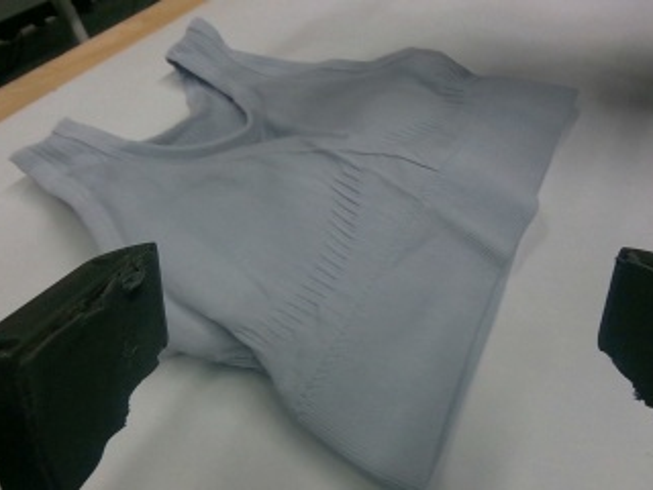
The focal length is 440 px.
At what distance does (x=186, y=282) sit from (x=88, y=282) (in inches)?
5.73

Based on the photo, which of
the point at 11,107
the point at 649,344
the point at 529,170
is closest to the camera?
the point at 649,344

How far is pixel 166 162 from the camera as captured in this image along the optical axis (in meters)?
0.278

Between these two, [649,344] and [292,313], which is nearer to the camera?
[649,344]

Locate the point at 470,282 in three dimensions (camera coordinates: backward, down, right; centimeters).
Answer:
(-23.4, 2.0, 7.7)

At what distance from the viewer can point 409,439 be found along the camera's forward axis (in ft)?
0.614

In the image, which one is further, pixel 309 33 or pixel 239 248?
pixel 309 33

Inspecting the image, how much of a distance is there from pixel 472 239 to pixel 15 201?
0.307 m

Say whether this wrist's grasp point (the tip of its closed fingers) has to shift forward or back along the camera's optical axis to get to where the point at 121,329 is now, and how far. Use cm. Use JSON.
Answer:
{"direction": "back", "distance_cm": 3.9}

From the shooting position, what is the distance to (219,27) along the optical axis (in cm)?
46.7

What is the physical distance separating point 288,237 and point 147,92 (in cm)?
24.1

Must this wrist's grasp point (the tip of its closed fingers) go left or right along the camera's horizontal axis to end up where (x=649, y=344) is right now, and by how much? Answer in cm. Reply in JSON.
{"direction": "right", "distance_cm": 4.3}

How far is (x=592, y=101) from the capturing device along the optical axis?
0.326 m

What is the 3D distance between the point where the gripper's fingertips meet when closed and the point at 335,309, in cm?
11.8

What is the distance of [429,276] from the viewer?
0.240 meters

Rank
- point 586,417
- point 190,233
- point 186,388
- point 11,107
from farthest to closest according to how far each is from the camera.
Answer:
point 11,107, point 190,233, point 186,388, point 586,417

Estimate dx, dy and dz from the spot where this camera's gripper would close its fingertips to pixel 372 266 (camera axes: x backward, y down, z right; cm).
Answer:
(-13.3, 0.4, 1.2)

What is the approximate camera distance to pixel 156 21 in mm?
515

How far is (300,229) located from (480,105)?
178 mm

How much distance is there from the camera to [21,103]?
0.432m

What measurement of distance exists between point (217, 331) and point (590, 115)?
30.0 cm

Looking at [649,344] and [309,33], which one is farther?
[309,33]

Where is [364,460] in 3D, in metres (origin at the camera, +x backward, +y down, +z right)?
(-0.183, 0.090, 0.016)

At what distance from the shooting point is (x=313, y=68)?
1.247 ft

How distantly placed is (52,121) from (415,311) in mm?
340

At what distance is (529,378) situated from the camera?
199mm

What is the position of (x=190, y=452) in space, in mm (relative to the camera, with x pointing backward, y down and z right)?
(-194, 90, -59)
